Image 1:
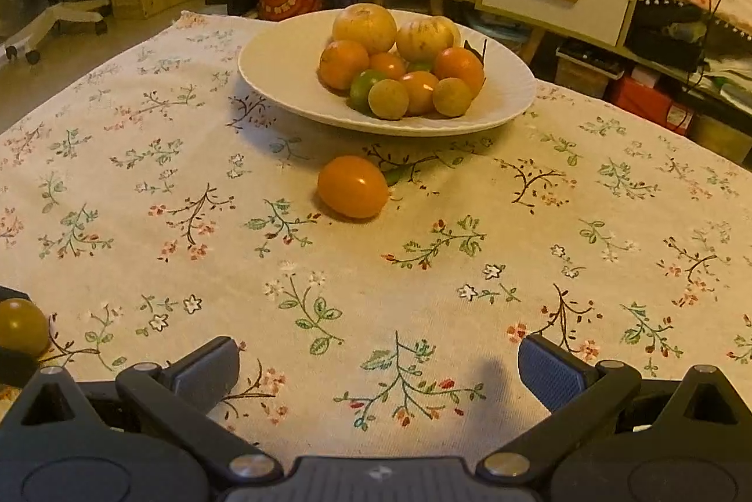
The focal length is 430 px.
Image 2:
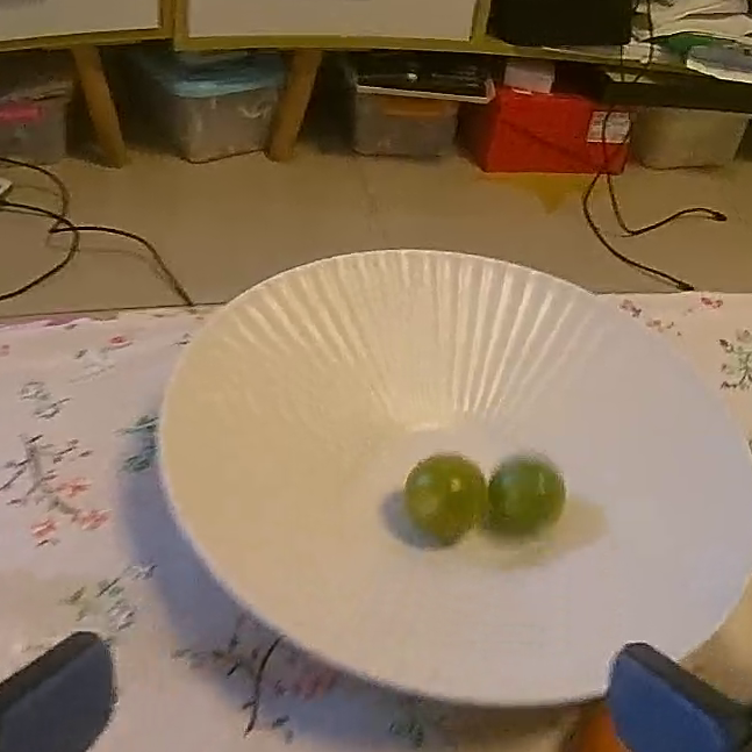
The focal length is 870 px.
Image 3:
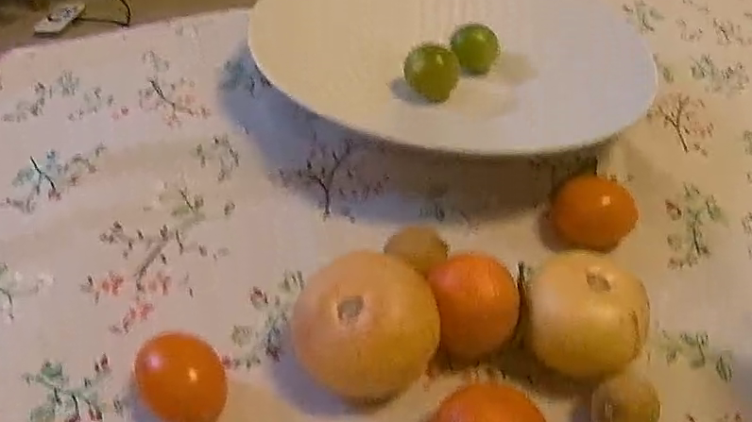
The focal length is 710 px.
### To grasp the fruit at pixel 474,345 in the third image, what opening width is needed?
roughly 1.2 inches

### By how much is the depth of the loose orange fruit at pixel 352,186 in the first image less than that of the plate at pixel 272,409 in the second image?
3.9 inches

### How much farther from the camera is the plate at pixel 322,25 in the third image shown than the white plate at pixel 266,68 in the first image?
3.5 inches

